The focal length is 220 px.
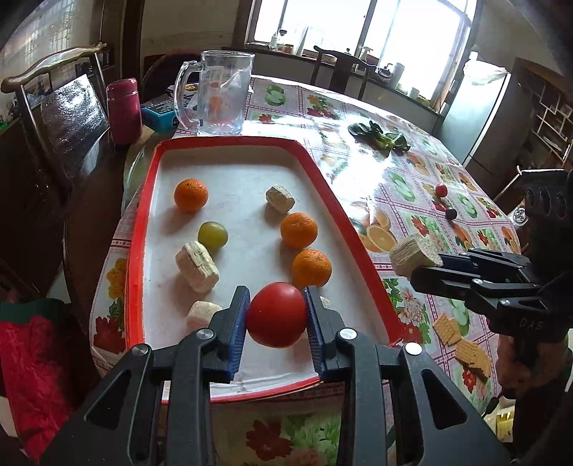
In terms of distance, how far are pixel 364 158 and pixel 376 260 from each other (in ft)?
0.832

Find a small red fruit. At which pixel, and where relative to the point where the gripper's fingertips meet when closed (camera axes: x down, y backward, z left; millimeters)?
(440,189), offset (-137, -254, -370)

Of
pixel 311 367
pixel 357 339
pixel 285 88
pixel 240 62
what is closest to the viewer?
pixel 357 339

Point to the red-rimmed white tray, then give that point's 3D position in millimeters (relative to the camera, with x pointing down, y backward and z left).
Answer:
(143,229), at (-5, -181, 124)

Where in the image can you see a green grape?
[213, 235]

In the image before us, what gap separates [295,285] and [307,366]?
7.4cm

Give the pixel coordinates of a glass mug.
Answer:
(218, 93)

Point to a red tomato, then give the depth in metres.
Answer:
(277, 314), 0.101 metres

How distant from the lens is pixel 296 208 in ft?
0.858

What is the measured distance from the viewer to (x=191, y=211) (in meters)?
0.220

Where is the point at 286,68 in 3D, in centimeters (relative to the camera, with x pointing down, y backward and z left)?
(-121.5, -127.5, -7.9)

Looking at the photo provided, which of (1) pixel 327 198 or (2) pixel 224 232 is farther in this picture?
(1) pixel 327 198

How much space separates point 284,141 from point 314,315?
282 mm

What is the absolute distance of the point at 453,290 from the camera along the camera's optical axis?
10.3 cm

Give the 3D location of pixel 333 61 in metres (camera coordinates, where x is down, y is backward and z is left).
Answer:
(-1.296, -1.232, -0.435)

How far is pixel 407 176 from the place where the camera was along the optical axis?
406mm

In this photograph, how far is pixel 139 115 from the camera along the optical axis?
1.097 ft

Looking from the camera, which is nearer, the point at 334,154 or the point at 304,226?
the point at 304,226

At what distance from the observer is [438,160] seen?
51.1cm

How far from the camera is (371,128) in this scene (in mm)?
457

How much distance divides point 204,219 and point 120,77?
69.13 inches

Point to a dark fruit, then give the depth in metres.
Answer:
(451,213), 0.336 metres

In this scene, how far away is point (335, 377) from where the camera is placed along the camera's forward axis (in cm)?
6.6
